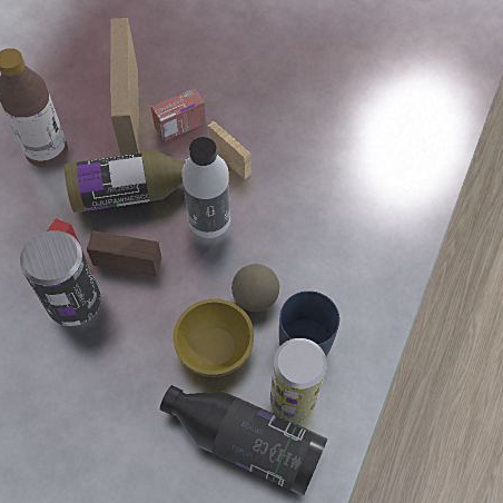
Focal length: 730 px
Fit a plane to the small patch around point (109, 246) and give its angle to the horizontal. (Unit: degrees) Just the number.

1

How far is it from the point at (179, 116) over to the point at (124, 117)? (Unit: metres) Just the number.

0.095

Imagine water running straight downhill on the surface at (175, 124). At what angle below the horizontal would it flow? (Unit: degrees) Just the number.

90

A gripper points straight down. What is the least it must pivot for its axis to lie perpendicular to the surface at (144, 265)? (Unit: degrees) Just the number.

90

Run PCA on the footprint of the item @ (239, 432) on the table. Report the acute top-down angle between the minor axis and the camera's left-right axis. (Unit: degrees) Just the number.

65

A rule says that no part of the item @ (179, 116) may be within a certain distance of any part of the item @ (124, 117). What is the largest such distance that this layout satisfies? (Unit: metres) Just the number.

0.021

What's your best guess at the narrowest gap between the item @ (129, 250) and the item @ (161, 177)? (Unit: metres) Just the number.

0.042

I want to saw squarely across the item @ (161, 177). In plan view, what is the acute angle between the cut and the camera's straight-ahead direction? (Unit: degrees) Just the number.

11

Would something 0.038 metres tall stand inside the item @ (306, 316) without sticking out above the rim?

yep

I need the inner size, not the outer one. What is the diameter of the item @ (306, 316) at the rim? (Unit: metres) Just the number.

0.063

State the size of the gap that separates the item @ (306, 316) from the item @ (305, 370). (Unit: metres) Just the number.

0.011

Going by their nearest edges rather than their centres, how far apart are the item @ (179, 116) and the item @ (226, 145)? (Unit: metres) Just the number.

0.036

